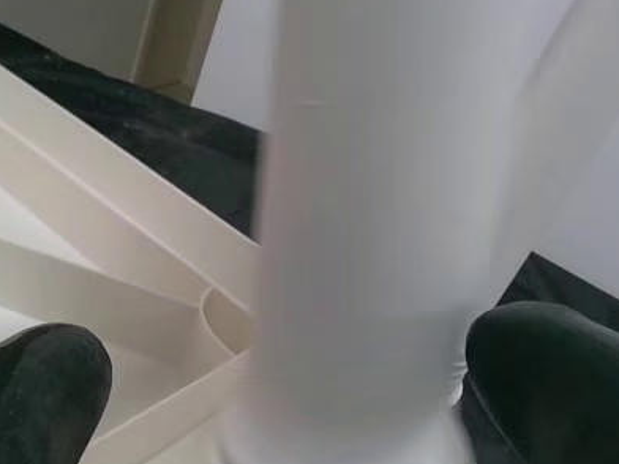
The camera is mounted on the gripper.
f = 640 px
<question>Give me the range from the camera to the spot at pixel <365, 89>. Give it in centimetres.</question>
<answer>7.9 cm</answer>
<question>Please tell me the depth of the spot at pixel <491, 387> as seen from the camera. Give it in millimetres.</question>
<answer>90 mm</answer>
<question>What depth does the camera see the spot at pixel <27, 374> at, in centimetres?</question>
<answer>7.2 cm</answer>
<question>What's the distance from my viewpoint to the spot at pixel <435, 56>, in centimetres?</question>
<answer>7.8 cm</answer>
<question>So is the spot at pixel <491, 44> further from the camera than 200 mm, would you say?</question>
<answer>no</answer>
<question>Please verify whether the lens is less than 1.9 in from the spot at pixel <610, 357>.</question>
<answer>no</answer>
